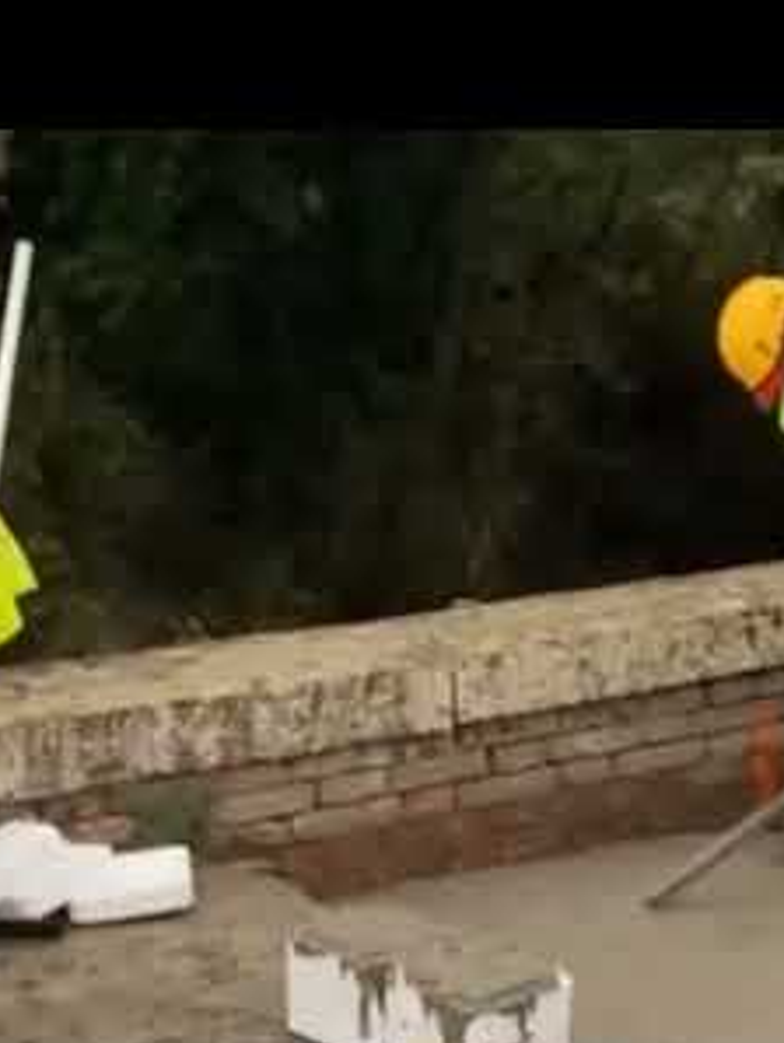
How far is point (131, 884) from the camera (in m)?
5.594
